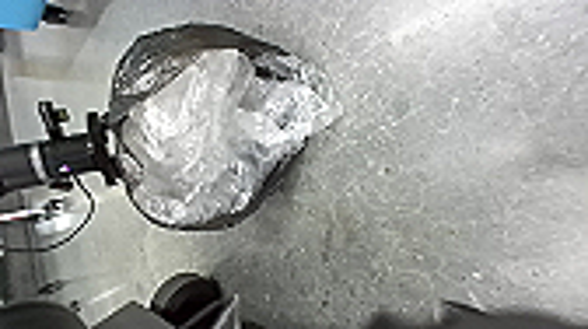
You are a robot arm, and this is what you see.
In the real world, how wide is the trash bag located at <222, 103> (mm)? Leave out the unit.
244
